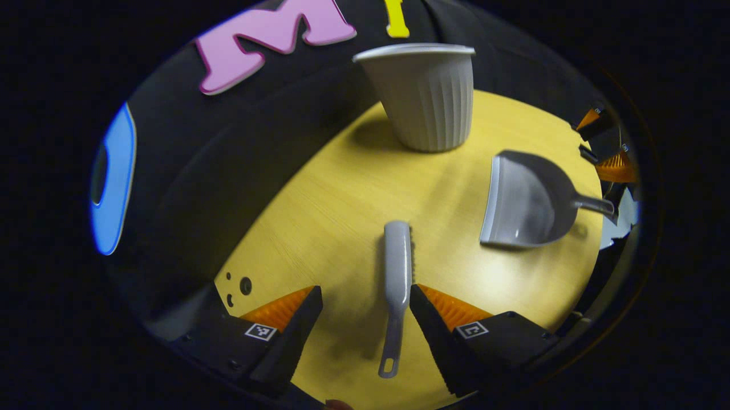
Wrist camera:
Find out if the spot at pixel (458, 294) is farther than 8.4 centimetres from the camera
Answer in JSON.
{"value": true}
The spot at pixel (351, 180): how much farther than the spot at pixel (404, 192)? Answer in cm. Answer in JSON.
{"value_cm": 5.2}
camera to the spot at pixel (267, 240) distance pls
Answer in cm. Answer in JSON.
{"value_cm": 34.9}
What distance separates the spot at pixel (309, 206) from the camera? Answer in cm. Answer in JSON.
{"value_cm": 34.9}
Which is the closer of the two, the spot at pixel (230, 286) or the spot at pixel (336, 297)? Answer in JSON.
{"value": "spot at pixel (336, 297)"}
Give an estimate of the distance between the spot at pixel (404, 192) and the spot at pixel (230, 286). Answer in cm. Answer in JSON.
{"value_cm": 47.1}
